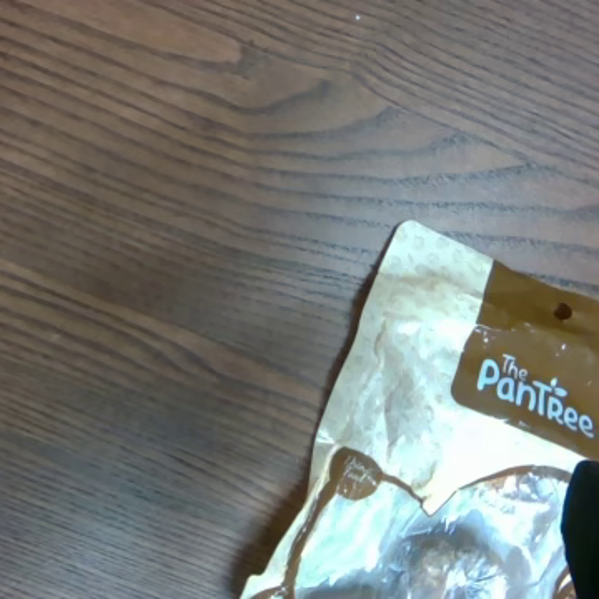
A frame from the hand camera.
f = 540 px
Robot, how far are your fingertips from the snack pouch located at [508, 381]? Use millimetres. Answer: roughly 154 millimeters
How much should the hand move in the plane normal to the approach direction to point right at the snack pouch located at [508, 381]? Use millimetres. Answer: 96 millimeters to the right; 52 millimeters down
